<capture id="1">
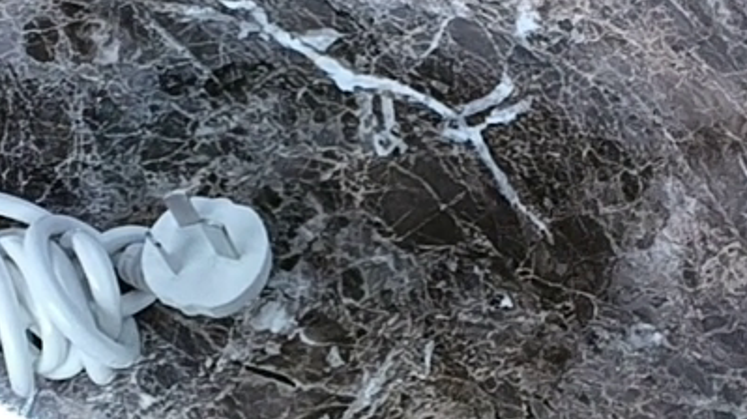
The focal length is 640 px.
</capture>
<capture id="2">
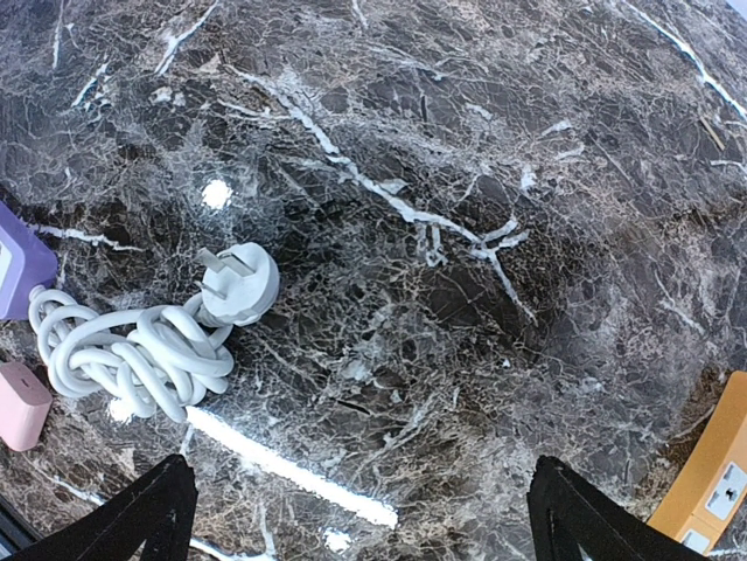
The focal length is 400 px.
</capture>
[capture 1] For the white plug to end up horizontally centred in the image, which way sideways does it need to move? right
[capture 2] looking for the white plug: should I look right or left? left
